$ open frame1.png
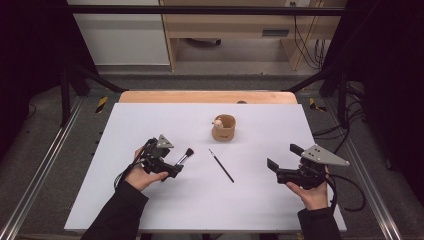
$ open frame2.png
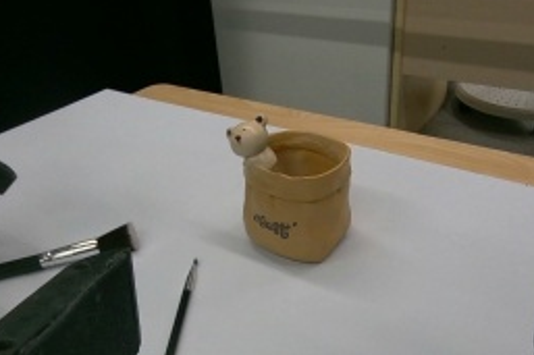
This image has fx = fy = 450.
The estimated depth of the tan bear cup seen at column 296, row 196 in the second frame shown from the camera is 306 mm.
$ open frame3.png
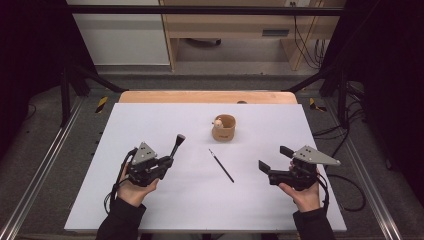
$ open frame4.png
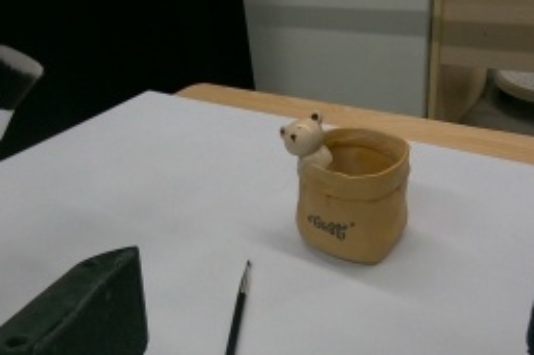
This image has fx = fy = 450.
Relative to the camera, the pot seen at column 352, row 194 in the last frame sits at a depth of 293 mm.
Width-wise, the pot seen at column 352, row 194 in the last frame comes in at 73 mm.
